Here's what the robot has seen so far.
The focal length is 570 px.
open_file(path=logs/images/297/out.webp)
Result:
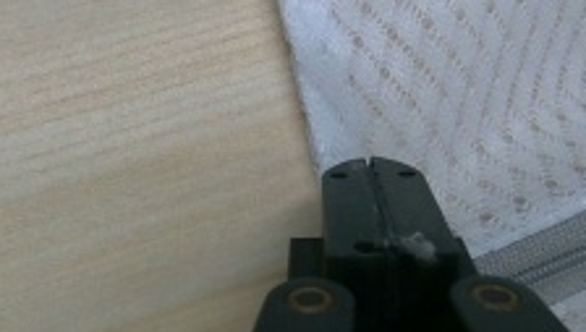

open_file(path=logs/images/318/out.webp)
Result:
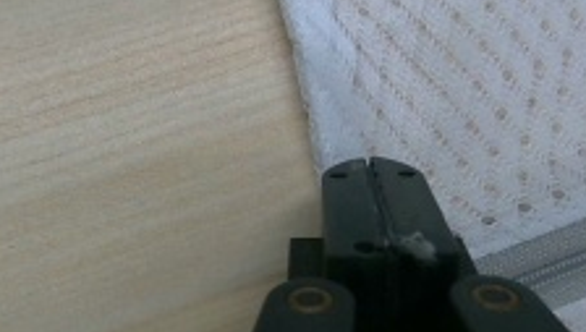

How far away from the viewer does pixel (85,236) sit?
109 mm
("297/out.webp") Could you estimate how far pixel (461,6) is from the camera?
121 mm
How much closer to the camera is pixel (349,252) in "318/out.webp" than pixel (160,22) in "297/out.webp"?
40 mm
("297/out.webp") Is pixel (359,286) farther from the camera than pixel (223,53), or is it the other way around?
Pixel (223,53)
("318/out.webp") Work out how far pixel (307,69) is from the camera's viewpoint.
120 mm
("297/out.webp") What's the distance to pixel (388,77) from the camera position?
111 mm
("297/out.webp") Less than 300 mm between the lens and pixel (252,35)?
Yes
